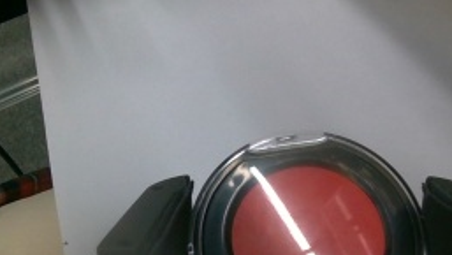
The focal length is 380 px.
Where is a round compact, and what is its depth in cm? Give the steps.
Location: (306, 247)
Edge pixels: (190, 252), (422, 241)
Size in the image = sqrt((422 - 190)^2 + (252 - 241)^2) = 232 px
Actual size ≈ 5.8 cm
Distance from the camera = focal length * actual size / size in the image = 380 * 5.8 / 232 = 9.5 cm
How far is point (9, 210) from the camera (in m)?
0.350
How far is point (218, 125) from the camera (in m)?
0.236
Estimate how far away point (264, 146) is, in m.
0.104
